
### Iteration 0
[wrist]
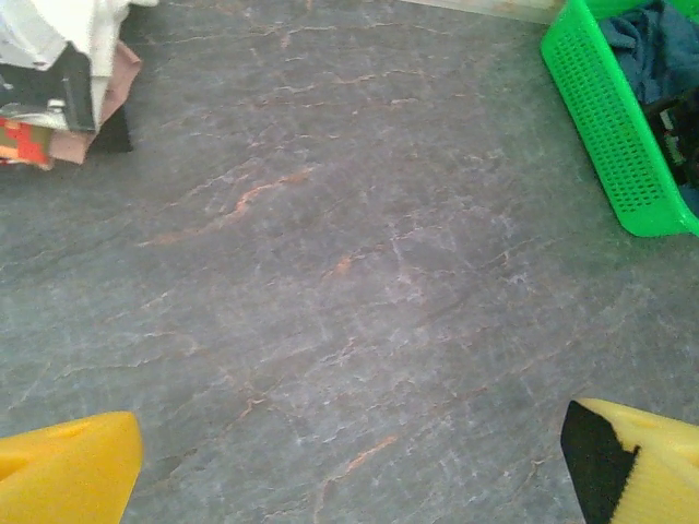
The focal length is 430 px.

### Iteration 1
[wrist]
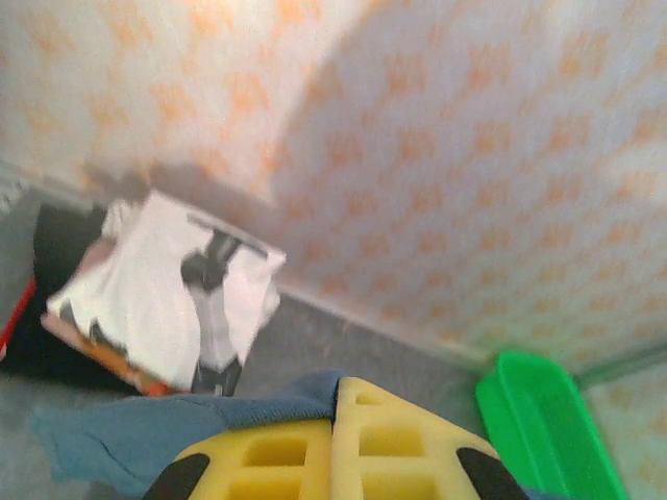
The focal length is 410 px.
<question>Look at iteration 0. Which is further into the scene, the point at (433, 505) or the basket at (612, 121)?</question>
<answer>the basket at (612, 121)</answer>
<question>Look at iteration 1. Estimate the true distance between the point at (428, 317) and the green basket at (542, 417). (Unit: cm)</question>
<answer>about 38.3 cm</answer>
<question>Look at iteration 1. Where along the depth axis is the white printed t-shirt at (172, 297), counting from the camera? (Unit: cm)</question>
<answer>about 47.2 cm</answer>
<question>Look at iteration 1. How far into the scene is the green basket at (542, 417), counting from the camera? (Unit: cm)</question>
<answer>about 91.0 cm</answer>
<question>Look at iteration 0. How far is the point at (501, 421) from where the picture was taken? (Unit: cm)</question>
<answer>about 42.9 cm</answer>
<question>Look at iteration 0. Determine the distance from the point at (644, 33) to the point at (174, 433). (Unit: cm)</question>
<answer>about 76.9 cm</answer>
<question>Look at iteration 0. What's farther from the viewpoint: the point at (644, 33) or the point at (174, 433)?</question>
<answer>the point at (644, 33)</answer>
